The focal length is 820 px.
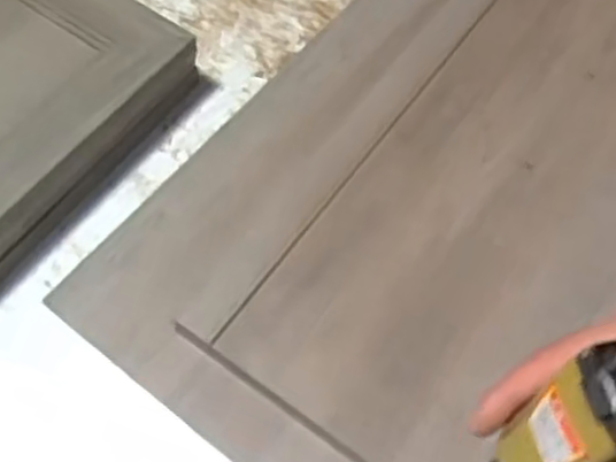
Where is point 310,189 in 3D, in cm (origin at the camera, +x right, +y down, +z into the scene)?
(0.2, -2.7, 53.0)

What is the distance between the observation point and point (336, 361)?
46.3 centimetres

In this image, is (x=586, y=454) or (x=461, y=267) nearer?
(x=586, y=454)

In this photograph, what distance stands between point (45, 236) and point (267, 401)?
0.570 ft

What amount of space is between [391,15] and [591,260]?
0.237 metres

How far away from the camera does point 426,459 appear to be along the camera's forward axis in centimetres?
44.3

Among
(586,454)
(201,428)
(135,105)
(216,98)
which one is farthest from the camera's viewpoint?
(216,98)

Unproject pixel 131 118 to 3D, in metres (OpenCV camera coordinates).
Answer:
(-0.114, -0.072, 0.523)

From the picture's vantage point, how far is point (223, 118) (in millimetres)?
576

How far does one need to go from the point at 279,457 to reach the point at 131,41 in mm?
281

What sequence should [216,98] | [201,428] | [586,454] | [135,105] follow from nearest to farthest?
1. [586,454]
2. [201,428]
3. [135,105]
4. [216,98]

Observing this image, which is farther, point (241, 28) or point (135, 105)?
point (241, 28)

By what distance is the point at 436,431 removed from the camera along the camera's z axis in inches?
17.71

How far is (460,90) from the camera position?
57.7cm

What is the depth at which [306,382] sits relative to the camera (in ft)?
1.501

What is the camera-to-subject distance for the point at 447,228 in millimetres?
515

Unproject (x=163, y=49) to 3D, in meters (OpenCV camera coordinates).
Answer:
(-0.094, -0.118, 0.528)

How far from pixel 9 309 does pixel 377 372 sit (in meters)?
0.225

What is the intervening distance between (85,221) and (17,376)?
108 mm

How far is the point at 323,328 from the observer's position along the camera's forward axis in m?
0.473

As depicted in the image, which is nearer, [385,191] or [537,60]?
[385,191]

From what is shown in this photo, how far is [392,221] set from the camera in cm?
51.4

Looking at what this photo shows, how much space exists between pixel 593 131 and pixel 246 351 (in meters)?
0.278
